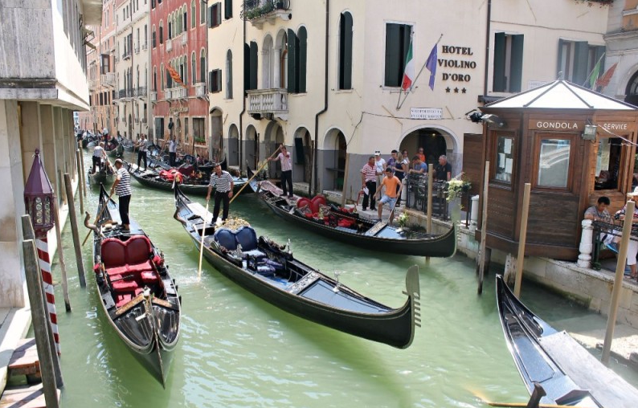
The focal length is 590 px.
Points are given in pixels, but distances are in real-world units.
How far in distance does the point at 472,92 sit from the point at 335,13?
3.39m

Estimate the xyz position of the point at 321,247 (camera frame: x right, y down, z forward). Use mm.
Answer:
(34, 738, 9945)

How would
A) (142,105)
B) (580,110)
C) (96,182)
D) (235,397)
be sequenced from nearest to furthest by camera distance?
(235,397) → (580,110) → (96,182) → (142,105)

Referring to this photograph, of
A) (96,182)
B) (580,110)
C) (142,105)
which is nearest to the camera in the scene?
(580,110)

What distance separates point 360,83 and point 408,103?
3.59 feet

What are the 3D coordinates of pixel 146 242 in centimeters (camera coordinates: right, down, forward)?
(-205, 46, 702)

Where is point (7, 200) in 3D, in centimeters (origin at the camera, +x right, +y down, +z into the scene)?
(-289, -3, 548)

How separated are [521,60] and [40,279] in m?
11.9

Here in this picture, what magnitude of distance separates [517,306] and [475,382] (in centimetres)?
77

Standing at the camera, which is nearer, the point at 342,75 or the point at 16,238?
the point at 16,238

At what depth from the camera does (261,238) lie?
26.6 feet

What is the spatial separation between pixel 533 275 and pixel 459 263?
4.98ft

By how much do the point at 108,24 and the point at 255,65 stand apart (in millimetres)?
26993

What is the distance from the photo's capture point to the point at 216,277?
819 cm

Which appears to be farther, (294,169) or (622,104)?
(294,169)

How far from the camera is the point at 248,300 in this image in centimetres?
723

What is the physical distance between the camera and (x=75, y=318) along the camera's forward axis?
654cm

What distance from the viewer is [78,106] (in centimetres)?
930

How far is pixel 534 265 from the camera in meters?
7.40

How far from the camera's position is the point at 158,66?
2863cm

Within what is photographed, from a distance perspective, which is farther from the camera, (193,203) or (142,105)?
(142,105)

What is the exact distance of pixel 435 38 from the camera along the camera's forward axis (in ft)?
39.8

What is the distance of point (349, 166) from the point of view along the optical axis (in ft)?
40.4
